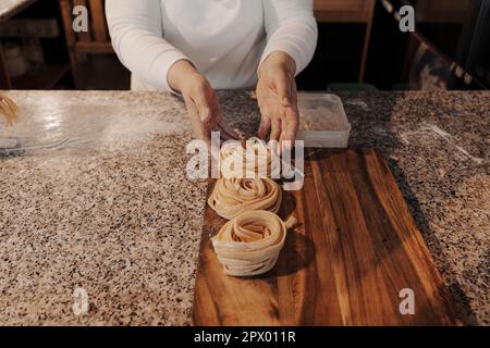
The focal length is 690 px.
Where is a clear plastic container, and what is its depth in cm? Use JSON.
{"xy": [322, 121], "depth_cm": 102.8}
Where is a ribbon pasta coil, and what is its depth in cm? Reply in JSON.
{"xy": [250, 243], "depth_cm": 79.7}
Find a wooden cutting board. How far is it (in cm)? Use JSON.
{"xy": [331, 256], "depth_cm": 82.0}
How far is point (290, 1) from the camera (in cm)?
109.8
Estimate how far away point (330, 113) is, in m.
1.05
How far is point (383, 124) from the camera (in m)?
1.07
